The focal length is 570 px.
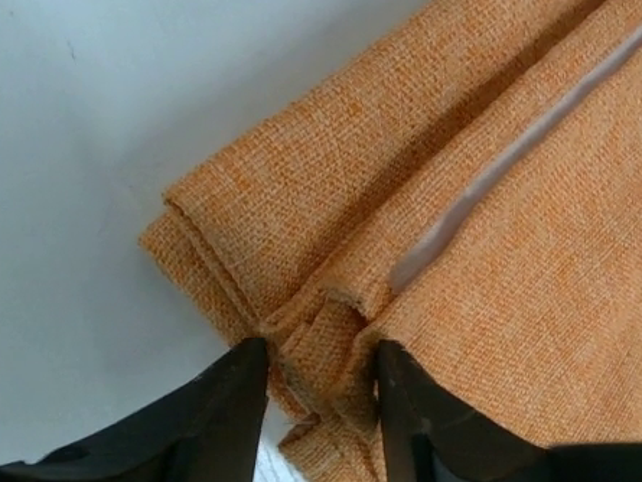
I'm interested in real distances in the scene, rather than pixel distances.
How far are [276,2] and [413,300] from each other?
0.303 feet

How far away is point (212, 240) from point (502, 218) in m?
0.086

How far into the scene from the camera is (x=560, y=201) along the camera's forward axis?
0.181m

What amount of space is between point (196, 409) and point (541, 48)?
0.490 ft

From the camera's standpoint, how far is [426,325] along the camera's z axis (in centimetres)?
15.3

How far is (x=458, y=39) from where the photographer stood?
154 mm

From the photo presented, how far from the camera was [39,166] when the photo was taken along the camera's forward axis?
0.470ft

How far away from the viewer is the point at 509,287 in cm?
17.2

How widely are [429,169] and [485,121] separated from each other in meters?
0.024

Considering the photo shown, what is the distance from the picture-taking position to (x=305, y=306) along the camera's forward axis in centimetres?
14.3

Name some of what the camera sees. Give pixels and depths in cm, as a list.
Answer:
- mat (580,195): 18.6 cm

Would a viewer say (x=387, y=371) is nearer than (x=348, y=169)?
Yes

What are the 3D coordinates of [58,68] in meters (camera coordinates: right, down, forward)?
(-0.064, -0.042, 0.144)

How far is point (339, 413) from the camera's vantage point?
0.142 m

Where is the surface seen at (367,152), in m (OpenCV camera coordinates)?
(0.012, -0.023, 0.148)

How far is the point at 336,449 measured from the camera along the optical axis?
0.144 metres

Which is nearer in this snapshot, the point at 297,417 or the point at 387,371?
the point at 387,371
